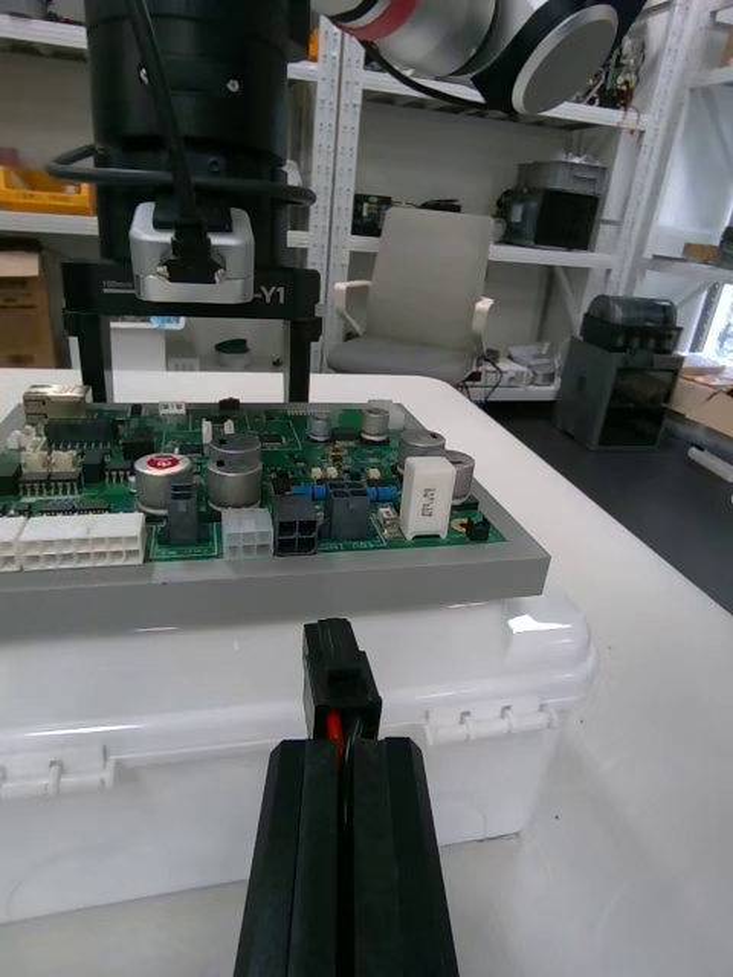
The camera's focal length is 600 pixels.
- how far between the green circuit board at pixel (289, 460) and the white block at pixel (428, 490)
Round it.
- About 8 cm.
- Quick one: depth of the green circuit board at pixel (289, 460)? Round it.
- Close to 24 cm.
